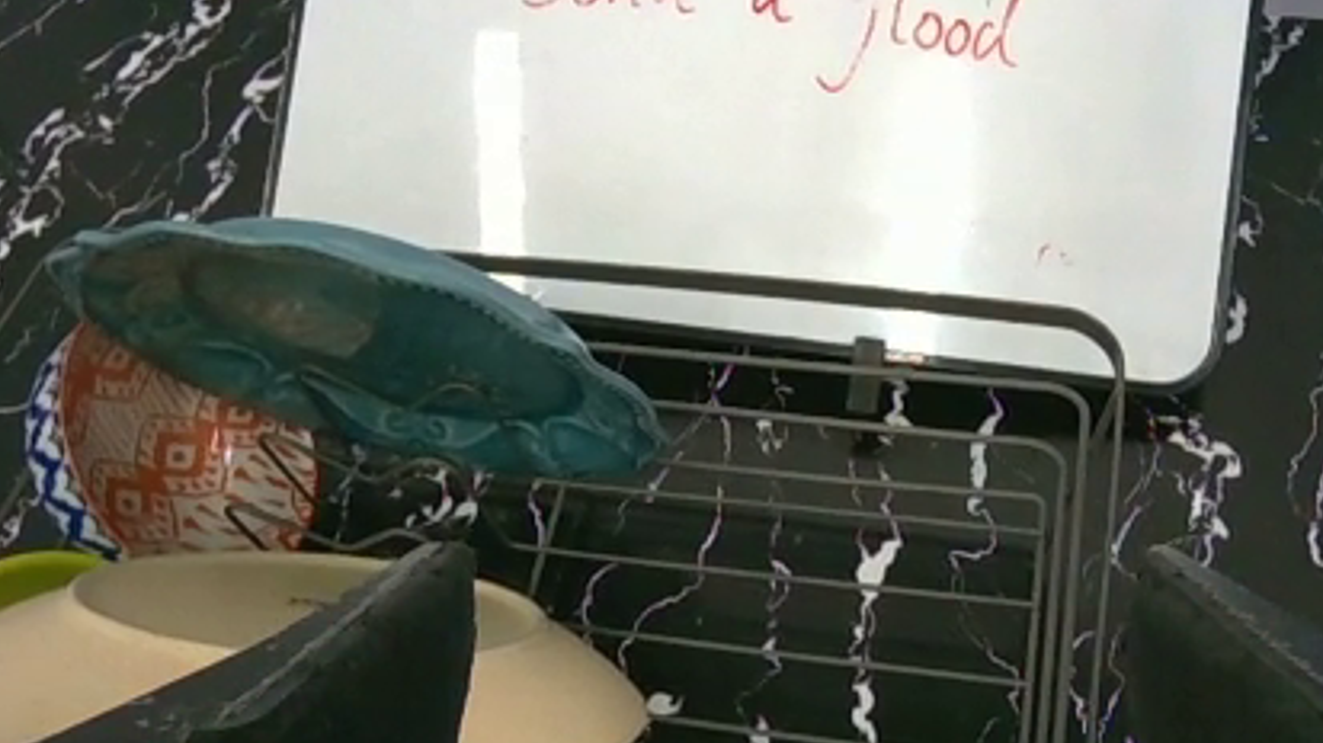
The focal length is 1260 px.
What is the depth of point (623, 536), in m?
0.52
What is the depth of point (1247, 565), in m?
0.48
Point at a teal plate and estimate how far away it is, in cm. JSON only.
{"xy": [373, 337], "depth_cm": 45.0}
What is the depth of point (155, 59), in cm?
71.4
